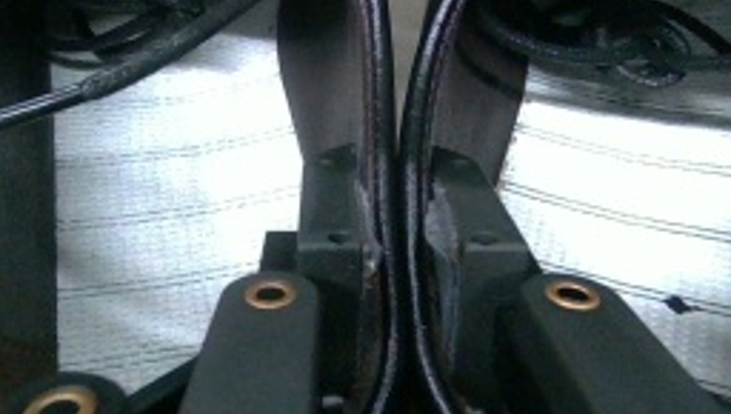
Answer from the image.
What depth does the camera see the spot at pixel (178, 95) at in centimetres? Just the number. 23.7
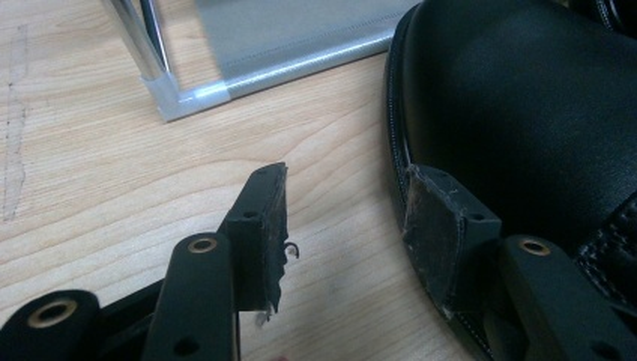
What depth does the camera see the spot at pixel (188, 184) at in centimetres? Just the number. 15.3
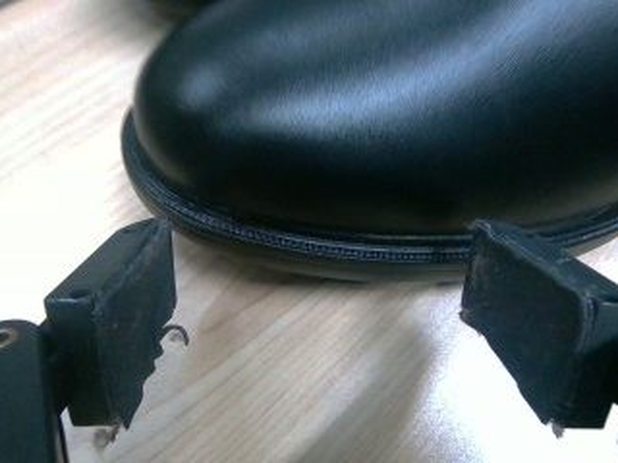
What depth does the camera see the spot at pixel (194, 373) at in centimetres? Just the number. 11.0
